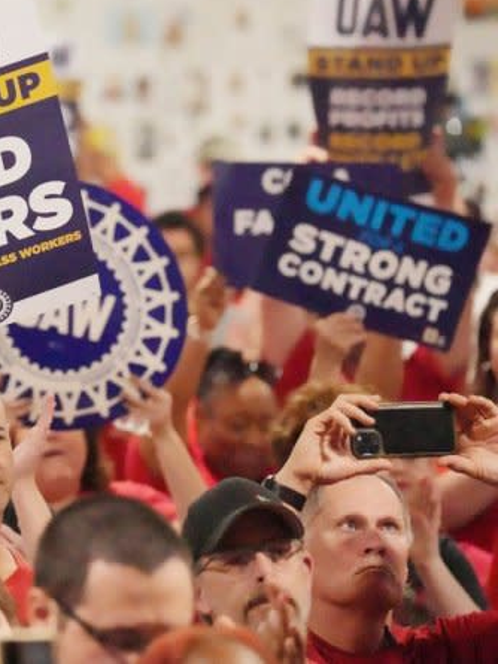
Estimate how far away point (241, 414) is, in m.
13.71
